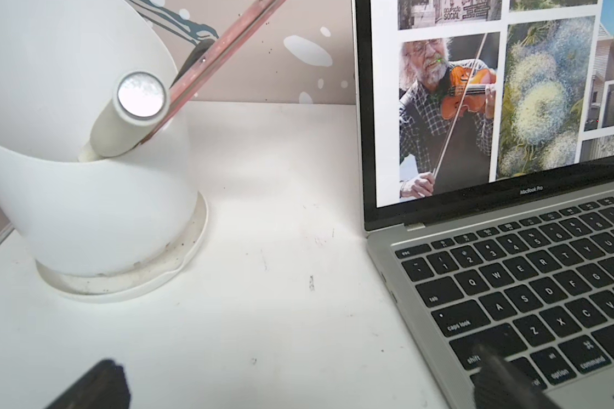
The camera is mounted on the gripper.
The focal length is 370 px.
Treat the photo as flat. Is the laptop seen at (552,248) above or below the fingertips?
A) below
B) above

B) above

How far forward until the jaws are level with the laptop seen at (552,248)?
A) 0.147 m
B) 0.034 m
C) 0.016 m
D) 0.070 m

A) 0.147 m

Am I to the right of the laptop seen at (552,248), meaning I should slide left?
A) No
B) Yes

A) No

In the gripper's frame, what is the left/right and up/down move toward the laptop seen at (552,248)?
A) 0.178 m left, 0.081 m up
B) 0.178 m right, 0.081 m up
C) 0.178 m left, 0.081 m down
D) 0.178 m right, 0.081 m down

D) 0.178 m right, 0.081 m down

